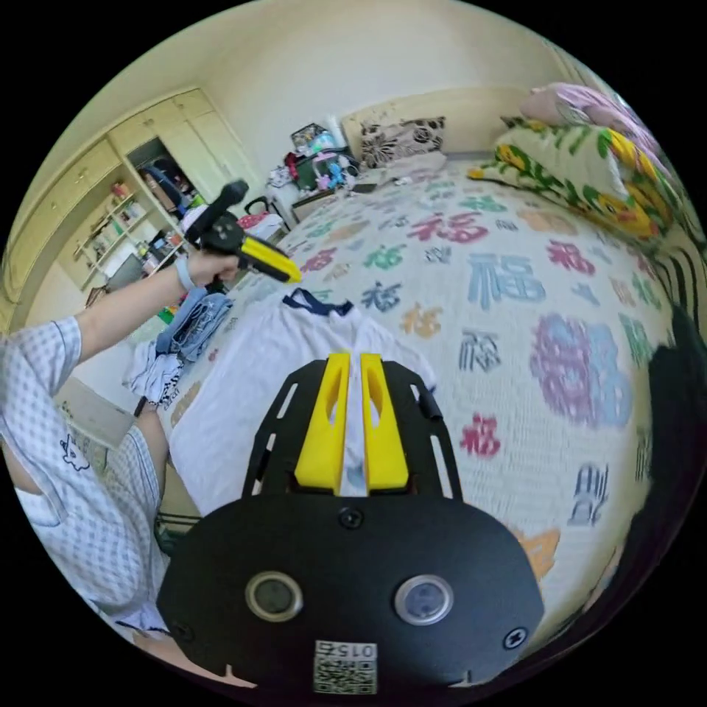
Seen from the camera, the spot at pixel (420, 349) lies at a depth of 25.8 cm.
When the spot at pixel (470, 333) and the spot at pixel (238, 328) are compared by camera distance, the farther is the spot at pixel (238, 328).
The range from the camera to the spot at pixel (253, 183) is 169.5 cm.
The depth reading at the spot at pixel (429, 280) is 32.0 cm.
